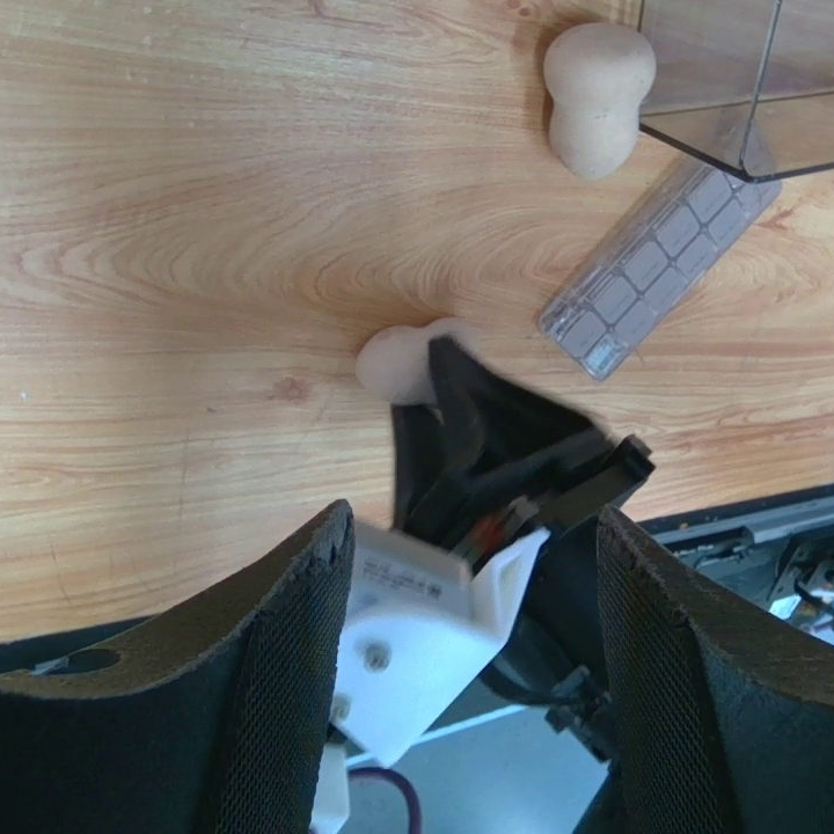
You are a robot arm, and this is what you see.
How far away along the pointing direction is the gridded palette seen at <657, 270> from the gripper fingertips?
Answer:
Estimated 0.20m.
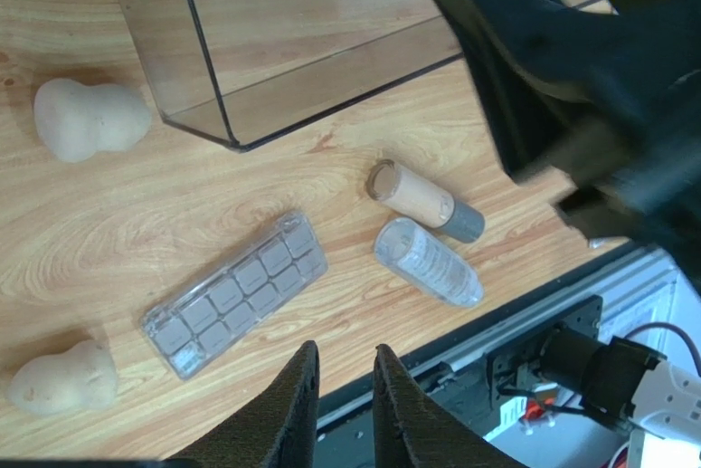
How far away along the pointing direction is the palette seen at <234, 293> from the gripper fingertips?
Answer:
Estimated 0.16m.
